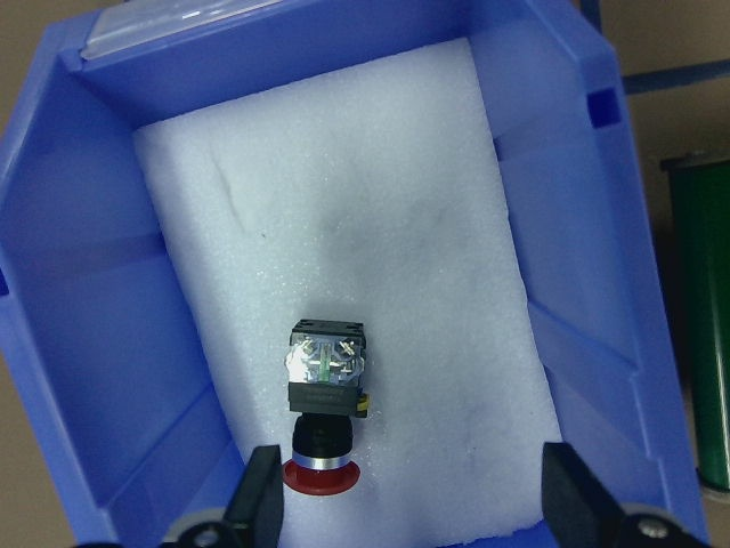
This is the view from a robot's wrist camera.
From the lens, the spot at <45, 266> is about 7 in away.
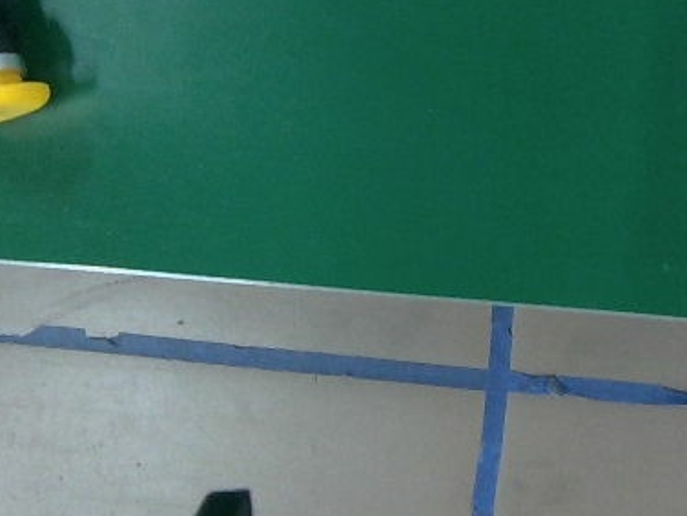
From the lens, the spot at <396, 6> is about 12 in away.
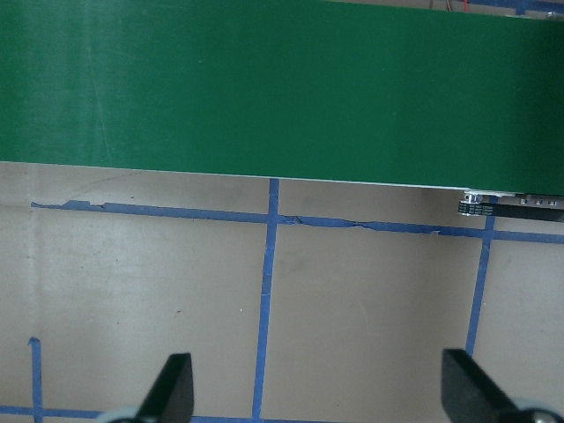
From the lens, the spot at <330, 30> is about 13 in away.
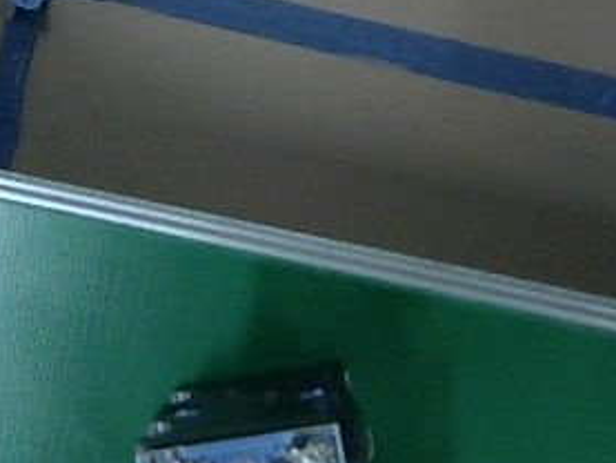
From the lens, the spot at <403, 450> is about 8 in away.
